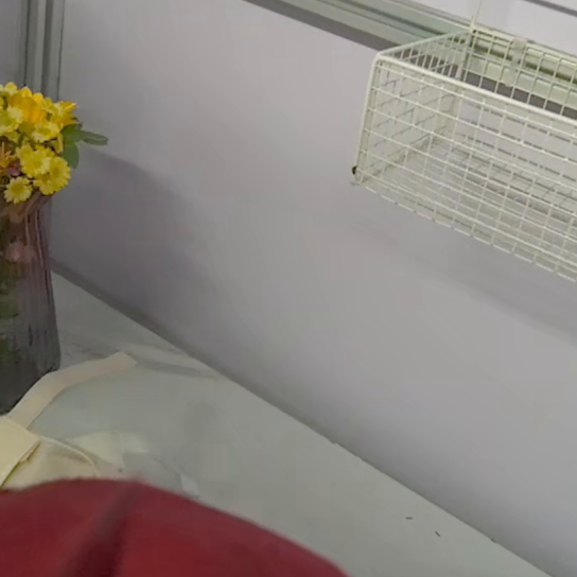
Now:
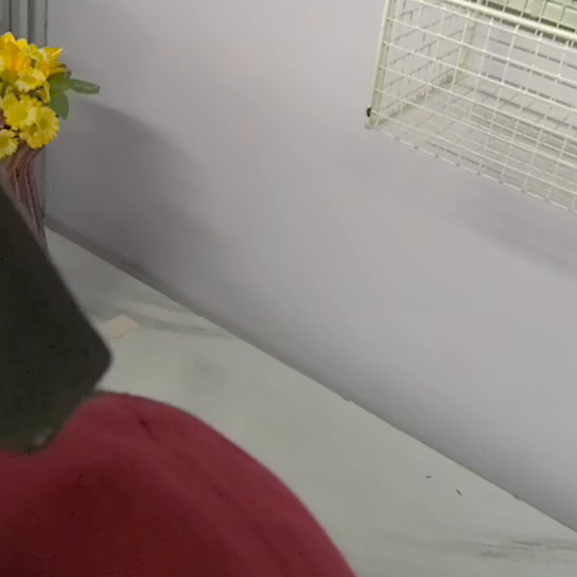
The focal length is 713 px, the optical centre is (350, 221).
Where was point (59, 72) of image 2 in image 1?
[72, 125]
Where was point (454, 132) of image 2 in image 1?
[436, 189]
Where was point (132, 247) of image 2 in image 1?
[131, 290]
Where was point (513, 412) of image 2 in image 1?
[491, 456]
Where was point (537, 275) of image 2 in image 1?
[512, 324]
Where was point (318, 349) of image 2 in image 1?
[307, 392]
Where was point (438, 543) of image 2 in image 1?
out of view
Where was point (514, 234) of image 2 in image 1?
[492, 286]
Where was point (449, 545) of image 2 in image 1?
out of view
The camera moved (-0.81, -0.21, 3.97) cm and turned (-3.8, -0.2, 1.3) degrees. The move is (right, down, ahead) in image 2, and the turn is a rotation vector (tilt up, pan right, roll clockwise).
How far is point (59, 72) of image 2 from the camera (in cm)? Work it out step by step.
In image 1: (72, 125)
Lens distortion: small, but non-square pixels can throw off triangulation
Estimated depth ≈ 58.3 cm
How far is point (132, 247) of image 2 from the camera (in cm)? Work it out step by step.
In image 1: (131, 290)
Lens distortion: small
Without the rotation = (131, 290) rotated by (3.8, 0.2, -1.3) degrees = (136, 247)
Disparity in x = 136 - 132 = 4 px, too small to triangulate
Estimated depth ≈ 81.3 cm
